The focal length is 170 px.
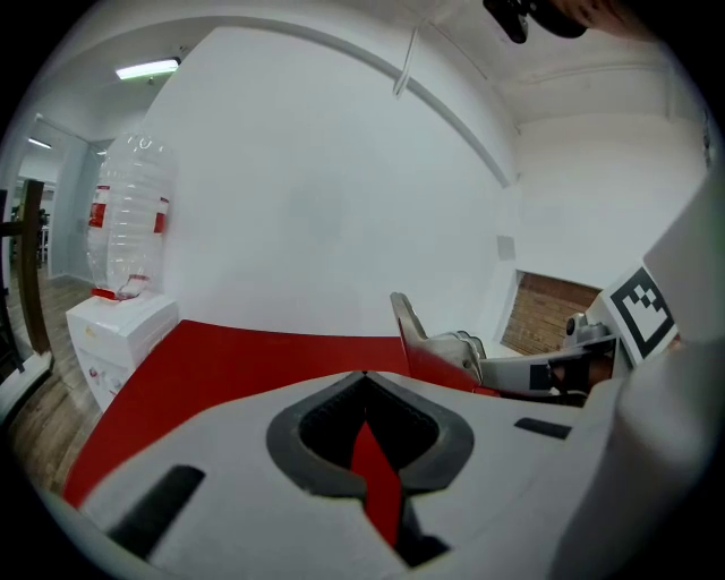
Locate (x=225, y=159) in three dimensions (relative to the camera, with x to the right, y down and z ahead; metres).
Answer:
(-0.473, -0.452, 0.409)

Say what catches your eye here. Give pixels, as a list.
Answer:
- clip (511, 18)

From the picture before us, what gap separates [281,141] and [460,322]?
4.973 ft

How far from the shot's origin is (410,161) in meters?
0.719

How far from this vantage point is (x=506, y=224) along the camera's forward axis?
119.1cm

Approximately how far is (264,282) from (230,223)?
24.2 centimetres

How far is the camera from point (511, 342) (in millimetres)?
1283

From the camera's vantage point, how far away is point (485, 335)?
1.368m

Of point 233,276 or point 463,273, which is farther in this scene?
point 463,273

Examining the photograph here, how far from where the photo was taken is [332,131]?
0.539 meters

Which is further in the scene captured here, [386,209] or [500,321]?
[500,321]

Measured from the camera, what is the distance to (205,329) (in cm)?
47.7

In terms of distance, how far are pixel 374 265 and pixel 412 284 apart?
0.265 metres

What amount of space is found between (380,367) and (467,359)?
521 millimetres

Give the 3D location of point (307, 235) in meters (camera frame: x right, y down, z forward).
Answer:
(-0.207, -0.204, 0.608)

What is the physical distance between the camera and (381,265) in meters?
0.779

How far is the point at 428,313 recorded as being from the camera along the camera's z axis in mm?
1004

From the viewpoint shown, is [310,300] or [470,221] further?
[470,221]
